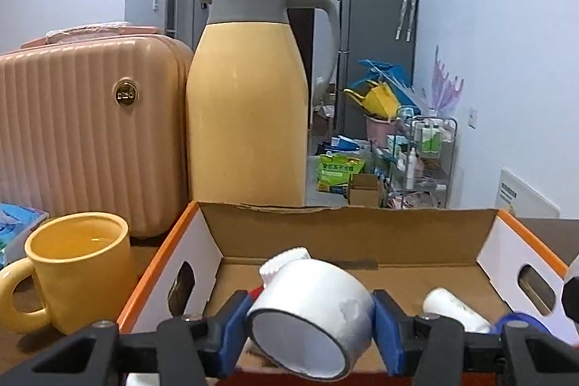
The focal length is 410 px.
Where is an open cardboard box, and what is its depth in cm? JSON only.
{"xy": [351, 229], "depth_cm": 41.3}
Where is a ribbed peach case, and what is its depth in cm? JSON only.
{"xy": [80, 131], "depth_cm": 39.0}
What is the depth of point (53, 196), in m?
0.41
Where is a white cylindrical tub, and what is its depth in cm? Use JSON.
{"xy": [313, 311], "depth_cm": 12.4}
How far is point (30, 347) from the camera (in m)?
0.26
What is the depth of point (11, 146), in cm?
38.9
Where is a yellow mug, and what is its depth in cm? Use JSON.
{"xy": [80, 271], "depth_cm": 26.8}
